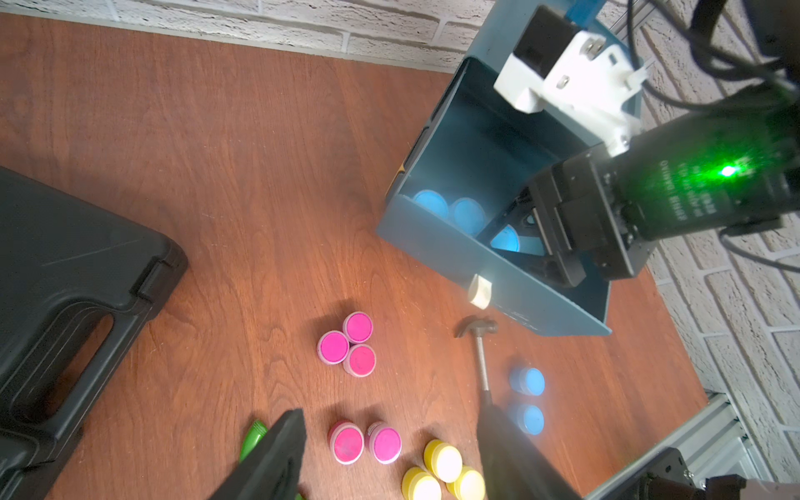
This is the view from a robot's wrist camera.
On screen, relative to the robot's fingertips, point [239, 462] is lower.
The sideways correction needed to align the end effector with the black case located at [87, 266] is 0.252m to the left.
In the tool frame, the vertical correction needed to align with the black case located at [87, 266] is 0.022m down.
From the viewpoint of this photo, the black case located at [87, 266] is 0.230m away.
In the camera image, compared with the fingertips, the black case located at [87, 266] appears higher.
